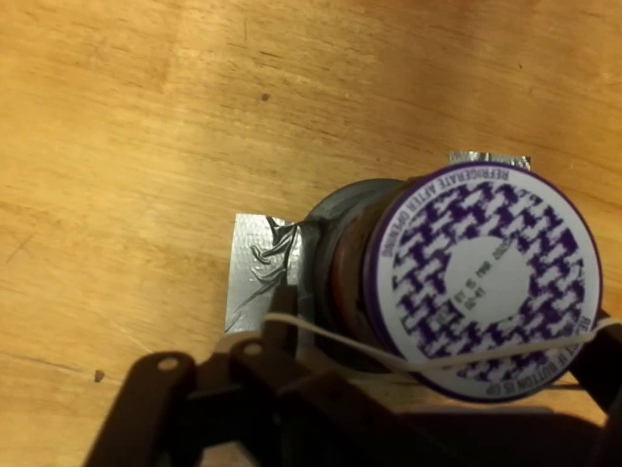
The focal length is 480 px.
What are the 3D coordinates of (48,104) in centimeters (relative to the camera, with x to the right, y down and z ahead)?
(-13.6, -6.7, 25.4)

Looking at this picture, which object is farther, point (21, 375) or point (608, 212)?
point (608, 212)

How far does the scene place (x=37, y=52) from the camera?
0.838ft

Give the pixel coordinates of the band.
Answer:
[501,353]

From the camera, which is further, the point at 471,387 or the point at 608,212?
the point at 608,212

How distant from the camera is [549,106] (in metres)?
0.274

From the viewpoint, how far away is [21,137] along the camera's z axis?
0.829ft

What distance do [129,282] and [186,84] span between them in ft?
0.358

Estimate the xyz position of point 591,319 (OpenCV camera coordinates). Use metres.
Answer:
(0.073, 0.023, 0.121)

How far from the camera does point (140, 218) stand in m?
0.255

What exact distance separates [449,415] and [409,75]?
22.0cm

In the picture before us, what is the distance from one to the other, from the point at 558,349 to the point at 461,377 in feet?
0.088

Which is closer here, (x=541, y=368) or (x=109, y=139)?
(x=541, y=368)

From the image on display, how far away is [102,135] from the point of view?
255 millimetres

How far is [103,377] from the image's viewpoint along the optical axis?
24.9 centimetres

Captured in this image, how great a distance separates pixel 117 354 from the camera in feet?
0.820

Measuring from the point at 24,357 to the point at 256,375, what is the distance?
0.641 ft

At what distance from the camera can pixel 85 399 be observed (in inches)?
9.74
